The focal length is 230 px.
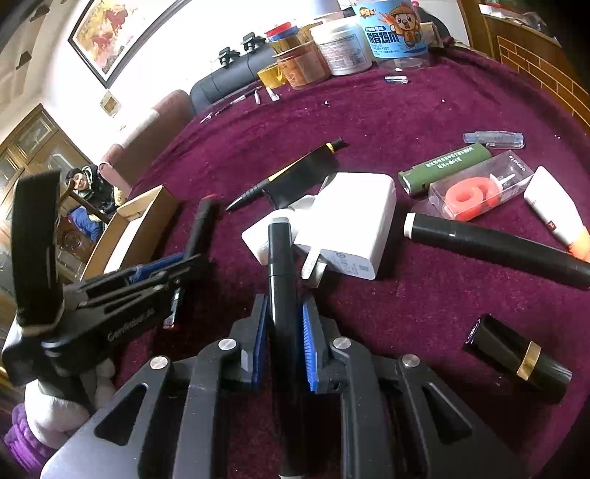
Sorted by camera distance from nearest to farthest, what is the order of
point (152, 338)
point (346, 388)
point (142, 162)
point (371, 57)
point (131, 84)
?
point (346, 388)
point (152, 338)
point (371, 57)
point (142, 162)
point (131, 84)

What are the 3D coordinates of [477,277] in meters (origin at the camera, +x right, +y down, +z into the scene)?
(0.102, 0.019, 0.086)

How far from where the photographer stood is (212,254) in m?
0.19

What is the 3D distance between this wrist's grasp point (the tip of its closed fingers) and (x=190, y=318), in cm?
8.7

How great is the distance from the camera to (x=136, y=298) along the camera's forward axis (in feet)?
0.36

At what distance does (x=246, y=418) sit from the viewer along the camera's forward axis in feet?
0.33

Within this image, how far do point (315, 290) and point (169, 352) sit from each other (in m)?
0.13

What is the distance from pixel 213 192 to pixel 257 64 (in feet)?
4.41

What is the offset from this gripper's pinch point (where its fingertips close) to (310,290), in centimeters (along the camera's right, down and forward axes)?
(1.5, -0.8, 0.2)

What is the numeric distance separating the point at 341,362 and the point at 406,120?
218 millimetres

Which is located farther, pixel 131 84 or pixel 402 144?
pixel 131 84

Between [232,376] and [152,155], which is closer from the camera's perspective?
[232,376]

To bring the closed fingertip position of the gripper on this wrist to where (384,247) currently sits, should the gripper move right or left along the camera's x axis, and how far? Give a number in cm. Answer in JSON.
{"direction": "right", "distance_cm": 5.2}

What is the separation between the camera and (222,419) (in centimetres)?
4.7

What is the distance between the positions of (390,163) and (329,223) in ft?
0.29

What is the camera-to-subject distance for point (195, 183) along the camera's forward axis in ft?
1.00

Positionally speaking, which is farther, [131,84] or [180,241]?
[131,84]

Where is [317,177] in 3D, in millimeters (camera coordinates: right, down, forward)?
(21, -39, 134)

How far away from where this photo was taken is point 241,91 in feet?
1.87

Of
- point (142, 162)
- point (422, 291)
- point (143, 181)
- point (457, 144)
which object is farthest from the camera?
point (142, 162)

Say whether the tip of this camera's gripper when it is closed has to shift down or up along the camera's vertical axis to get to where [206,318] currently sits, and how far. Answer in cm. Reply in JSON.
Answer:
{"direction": "down", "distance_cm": 2.1}

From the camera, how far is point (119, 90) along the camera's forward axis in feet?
4.71

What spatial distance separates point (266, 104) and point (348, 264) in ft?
1.25

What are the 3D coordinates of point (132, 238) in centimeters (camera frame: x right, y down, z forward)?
(-17.4, -0.5, 22.3)

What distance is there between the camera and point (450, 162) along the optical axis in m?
0.12

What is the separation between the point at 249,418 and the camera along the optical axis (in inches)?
3.95

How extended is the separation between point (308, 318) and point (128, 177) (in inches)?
59.56
